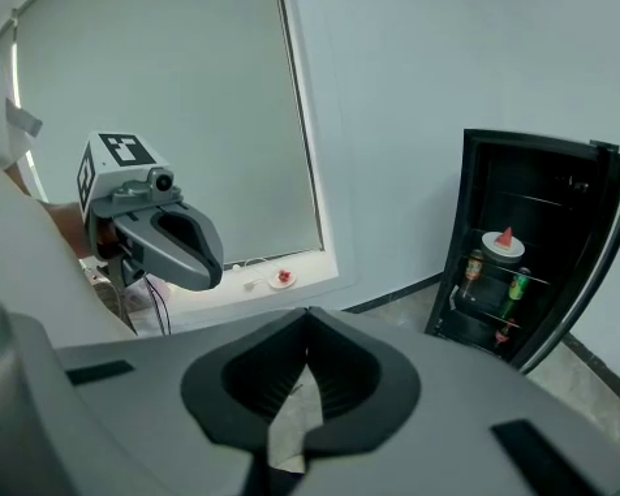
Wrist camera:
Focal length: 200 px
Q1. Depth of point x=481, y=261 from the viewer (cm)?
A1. 64.9 cm

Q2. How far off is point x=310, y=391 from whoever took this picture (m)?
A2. 0.897 m

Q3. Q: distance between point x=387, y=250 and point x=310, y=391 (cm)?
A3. 82.2 cm

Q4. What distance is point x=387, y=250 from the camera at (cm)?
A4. 103.5 cm

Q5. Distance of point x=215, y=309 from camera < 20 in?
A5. no

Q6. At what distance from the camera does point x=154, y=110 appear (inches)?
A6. 23.7 in

